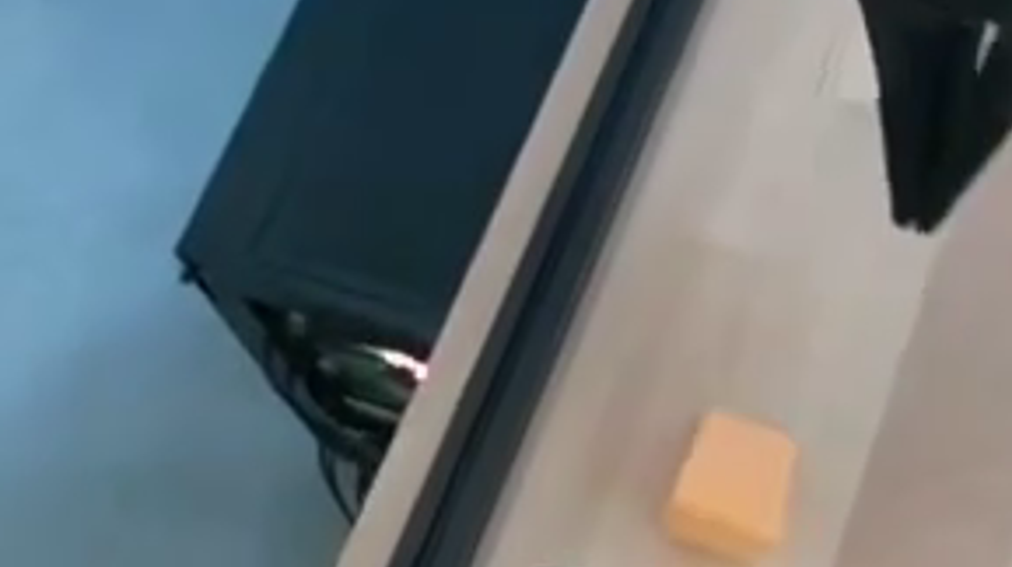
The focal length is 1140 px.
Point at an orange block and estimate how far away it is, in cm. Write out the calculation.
Location: (733, 488)
Endpoints: (716, 550), (759, 420)
Apparent size = sqrt((759 - 716)^2 + (550 - 420)^2) = 137 px
Actual size: about 4.2 cm
Distance from the camera = focal length * actual size / apparent size = 1140 * 4.2 / 137 = 34.9 cm
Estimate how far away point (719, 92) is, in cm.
38.5
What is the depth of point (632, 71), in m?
0.374
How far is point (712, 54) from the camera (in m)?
0.390
